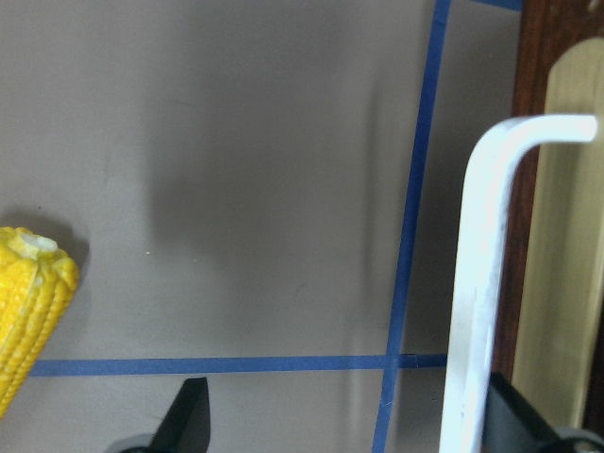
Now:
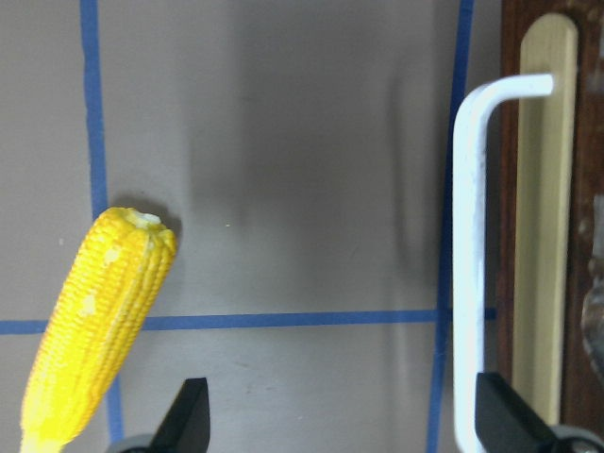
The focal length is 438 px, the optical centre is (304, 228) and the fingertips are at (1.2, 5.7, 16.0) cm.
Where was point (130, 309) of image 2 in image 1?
[8, 359]
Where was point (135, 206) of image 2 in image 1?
[28, 225]
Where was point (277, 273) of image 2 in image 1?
[207, 311]
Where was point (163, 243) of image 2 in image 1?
[58, 276]
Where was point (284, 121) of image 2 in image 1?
[225, 132]
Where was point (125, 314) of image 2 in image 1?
[2, 366]
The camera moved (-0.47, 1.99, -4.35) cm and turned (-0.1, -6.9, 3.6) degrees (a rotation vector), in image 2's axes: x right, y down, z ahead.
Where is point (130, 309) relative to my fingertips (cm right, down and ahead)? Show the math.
In image 1: (8, 359)
Lens distortion: small
Corrected for the turn = (8, 359) rotated by (0.1, 6.9, -3.6) degrees = (87, 365)
Shift in y = 365 - 309 = 56 px
Pixels from centre = 365 - 228 = 137 px
Depth = (focal length × move down - pixels from centre × move ahead) / shift = (438 × 1.99 - 137 × (-4.35)) / 56 = (871.62 - (-595.95)) / 56 = 1467.57 / 56 = 26.2 cm
Right of the camera = (x - centre x) × depth / focal length = (130 - 304) × 26.2 / 438 = -10.4 cm
Down from the camera = (y - centre y) × depth / focal length = (309 - 228) × 26.2 / 438 = 4.8 cm
Offset = (right, down, depth) - fingertips = (-10.4, 4.8, 26.2) - (1.2, 5.7, 16.0) = (-11.6, -0.9, 10.2) cm
Would the fingertips close on that exact spot? no
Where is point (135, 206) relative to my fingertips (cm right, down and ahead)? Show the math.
In image 1: (28, 225)
Lens distortion: small
Corrected for the turn = (28, 225) rotated by (0.1, 6.9, -3.6) degrees = (97, 239)
Shift in x = 97 - 135 = -38 px
Pixels from centre = 97 - 304 = -207 px
Depth = (focal length × move right - pixels from centre × move ahead) / shift = (438 × (-0.47) - (-207) × (-4.35)) / (-38) = (-205.86 - 900.45) / (-38) = -1106.31 / (-38) = 29.1 cm
Right of the camera = (x - centre x) × depth / focal length = (135 - 304) × 29.1 / 438 = -11.2 cm
Down from the camera = (y - centre y) × depth / focal length = (206 - 228) × 29.1 / 438 = -1.5 cm
Offset = (right, down, depth) - fingertips = (-11.2, -1.5, 29.1) - (1.2, 5.7, 16.0) = (-12.4, -7.2, 13.1) cm
Would the fingertips close on that exact spot? no
